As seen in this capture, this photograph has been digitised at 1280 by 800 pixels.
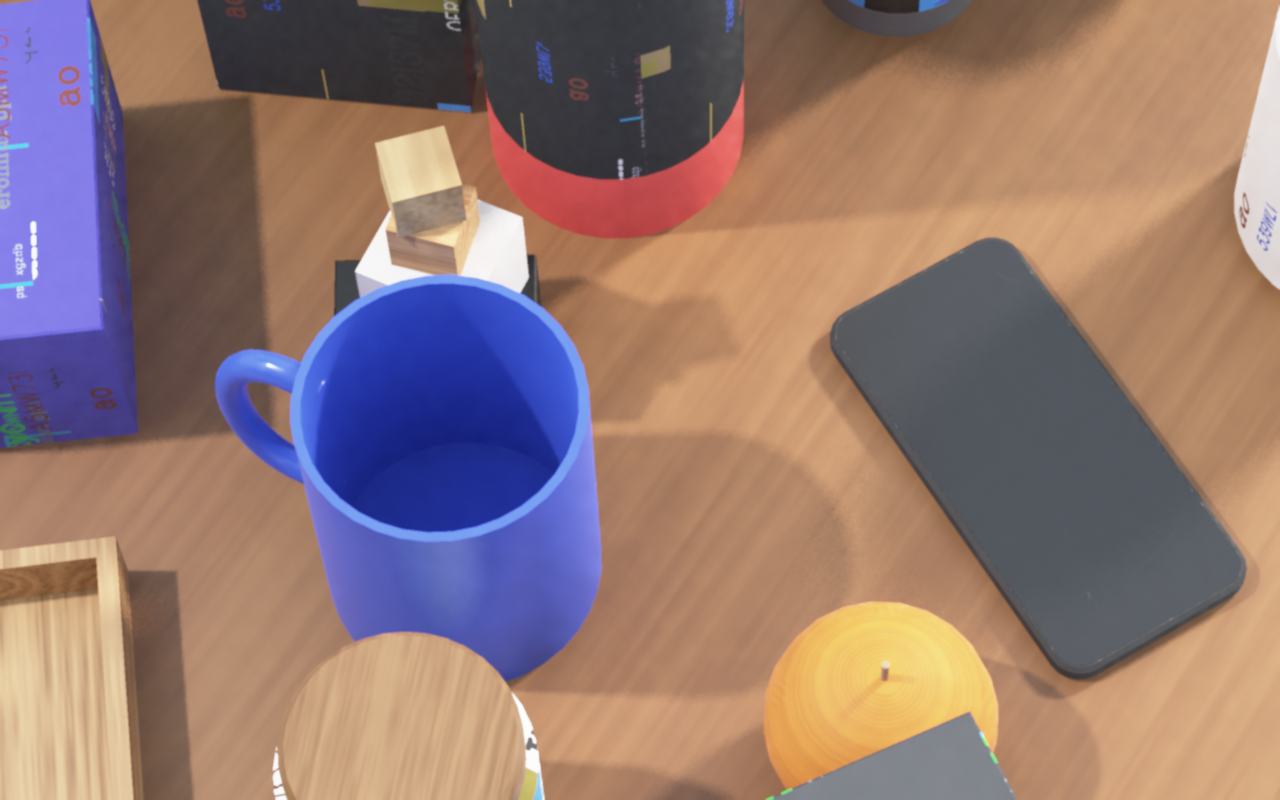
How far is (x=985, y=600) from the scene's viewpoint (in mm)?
1171

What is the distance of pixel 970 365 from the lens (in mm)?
1200

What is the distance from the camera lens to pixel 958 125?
1.252 m

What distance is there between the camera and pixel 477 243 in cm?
114.6

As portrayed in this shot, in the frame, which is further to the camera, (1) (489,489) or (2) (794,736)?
(1) (489,489)

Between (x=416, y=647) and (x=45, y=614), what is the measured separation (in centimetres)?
17.7

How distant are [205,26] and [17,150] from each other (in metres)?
0.093

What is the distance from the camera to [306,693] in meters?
1.045

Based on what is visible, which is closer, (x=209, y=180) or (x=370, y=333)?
(x=370, y=333)

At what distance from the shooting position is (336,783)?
1.032 metres

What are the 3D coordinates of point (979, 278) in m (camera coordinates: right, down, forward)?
(0.114, -0.041, 1.215)

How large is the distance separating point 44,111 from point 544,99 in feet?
0.536

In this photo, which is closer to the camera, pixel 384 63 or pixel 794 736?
pixel 794 736

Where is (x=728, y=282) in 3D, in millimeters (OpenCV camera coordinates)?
(30, -40, 1226)

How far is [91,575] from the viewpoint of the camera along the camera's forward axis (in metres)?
1.167

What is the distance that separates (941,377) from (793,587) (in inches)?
3.48

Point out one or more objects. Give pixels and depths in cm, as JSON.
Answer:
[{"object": "mug", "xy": [441, 454], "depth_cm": 119.5}, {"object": "phone", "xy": [1037, 458], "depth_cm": 118.4}]

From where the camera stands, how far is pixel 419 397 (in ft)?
3.815
